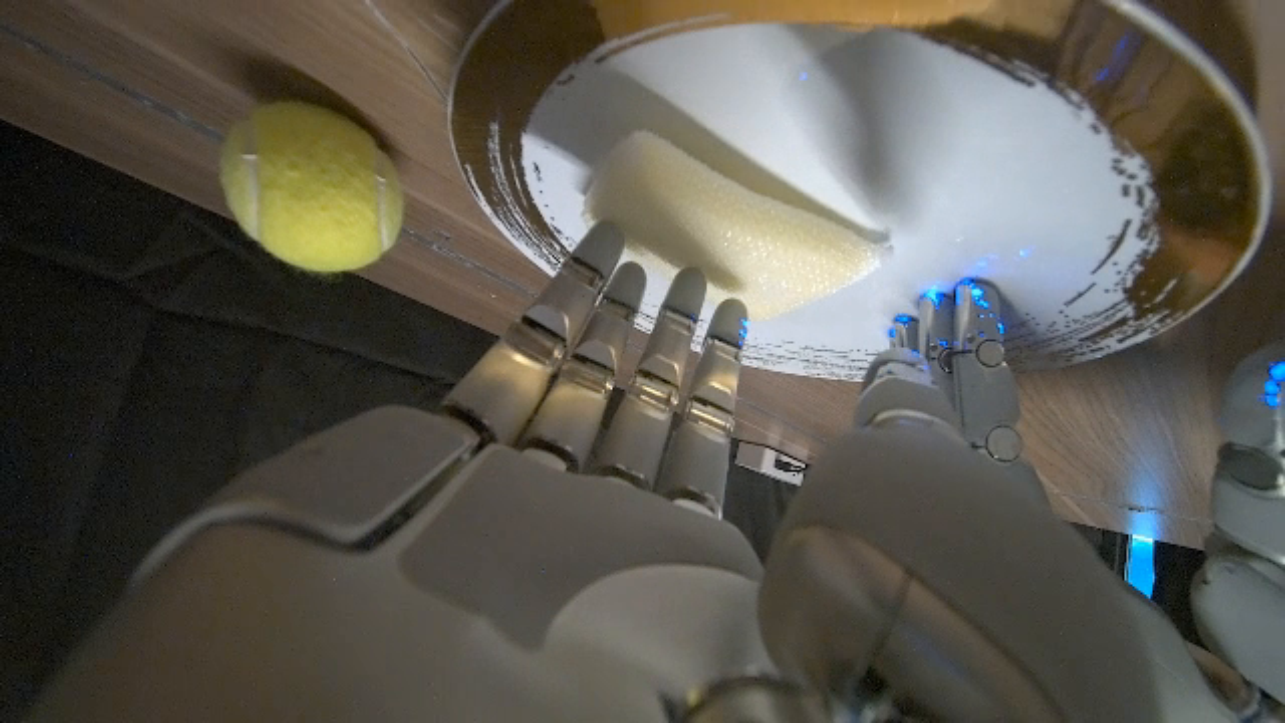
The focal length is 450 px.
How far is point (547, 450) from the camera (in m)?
0.095
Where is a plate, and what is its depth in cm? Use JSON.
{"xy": [1033, 141], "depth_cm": 10.3}
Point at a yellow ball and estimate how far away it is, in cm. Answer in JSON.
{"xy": [306, 169], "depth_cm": 17.3}
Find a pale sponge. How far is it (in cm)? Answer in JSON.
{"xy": [778, 258], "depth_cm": 14.7}
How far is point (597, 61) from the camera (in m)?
0.119
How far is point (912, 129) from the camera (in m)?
0.110
